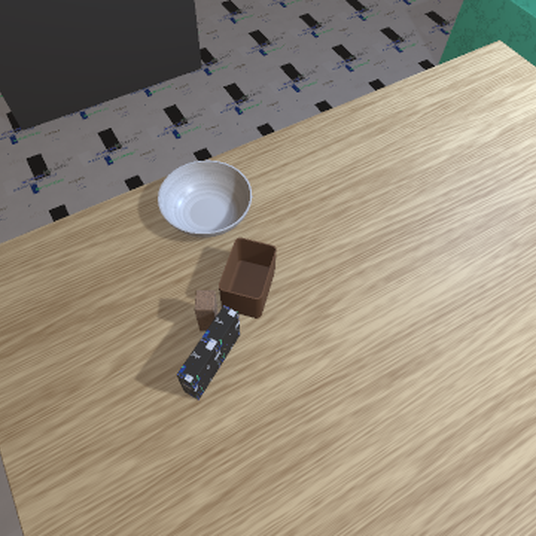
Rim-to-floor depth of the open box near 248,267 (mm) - 70 millimeters
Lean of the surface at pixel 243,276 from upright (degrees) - 89 deg
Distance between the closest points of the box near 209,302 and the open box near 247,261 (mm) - 10 millimeters
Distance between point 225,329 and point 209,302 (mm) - 53 millimeters
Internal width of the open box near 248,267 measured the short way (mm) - 67 millimeters
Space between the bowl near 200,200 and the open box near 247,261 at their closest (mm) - 37 millimeters
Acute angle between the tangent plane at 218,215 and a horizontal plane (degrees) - 1 deg
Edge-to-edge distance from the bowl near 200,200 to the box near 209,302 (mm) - 122 millimeters
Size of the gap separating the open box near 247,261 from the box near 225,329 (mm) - 29 millimeters
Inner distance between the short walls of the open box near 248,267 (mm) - 98 millimeters
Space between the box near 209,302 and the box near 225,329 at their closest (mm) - 10 millimeters
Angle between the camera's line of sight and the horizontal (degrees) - 60 deg
